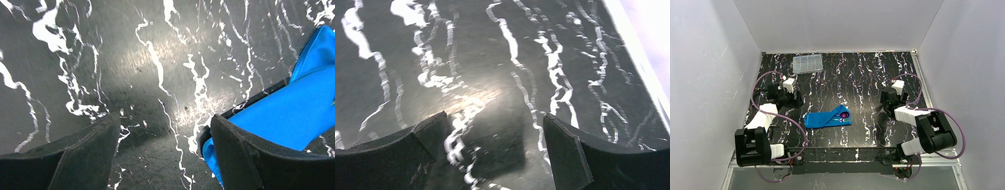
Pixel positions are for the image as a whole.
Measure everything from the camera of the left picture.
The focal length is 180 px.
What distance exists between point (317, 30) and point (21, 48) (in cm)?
35.7

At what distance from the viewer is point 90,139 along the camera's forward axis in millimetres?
94

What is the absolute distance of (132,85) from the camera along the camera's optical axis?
20.0 centimetres

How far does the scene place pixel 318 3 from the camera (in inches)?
9.76

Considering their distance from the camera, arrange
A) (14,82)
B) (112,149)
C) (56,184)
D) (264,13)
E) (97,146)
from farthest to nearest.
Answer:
(264,13), (14,82), (112,149), (97,146), (56,184)

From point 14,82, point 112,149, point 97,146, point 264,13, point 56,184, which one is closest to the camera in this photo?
point 56,184

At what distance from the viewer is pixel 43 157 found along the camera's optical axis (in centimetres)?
6.0

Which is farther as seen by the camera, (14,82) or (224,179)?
(14,82)

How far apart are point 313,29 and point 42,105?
13.84 inches

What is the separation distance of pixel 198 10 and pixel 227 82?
0.302 feet

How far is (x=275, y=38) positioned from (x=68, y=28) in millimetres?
247

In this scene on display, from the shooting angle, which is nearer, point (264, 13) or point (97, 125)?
point (97, 125)

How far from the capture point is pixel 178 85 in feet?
0.692

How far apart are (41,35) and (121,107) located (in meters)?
0.106

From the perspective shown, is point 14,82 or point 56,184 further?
point 14,82

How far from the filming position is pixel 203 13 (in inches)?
8.38

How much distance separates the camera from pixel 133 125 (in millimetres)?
202

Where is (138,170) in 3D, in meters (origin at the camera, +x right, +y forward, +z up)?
(-0.033, 0.206, -0.086)

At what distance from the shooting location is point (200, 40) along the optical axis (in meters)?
0.214

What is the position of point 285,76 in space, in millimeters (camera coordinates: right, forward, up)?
(159, 242, 24)

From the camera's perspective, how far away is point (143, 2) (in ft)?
0.648

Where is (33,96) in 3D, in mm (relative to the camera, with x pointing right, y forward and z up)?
(-134, 179, -2)

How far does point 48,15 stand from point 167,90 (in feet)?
0.465
